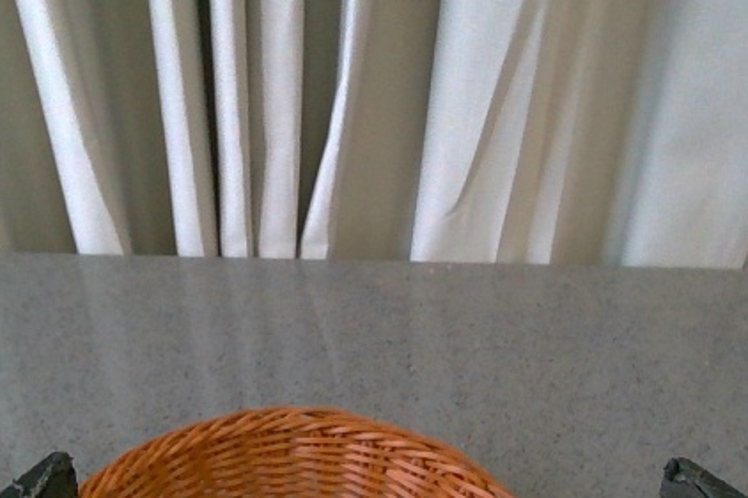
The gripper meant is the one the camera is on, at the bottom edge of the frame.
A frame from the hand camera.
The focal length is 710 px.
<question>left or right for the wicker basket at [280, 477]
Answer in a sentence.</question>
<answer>The side of the gripper that the wicker basket at [280, 477] is on is the left.</answer>
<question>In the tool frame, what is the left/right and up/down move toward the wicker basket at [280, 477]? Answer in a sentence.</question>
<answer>To center the wicker basket at [280, 477] on the tool axis, the gripper moves 0.024 meters to the left and 0.184 meters down.</answer>
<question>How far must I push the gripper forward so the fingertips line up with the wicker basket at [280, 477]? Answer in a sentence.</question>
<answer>The wicker basket at [280, 477] lies ahead of the gripper tips, along the gripper axis, by 0.198 meters.</answer>
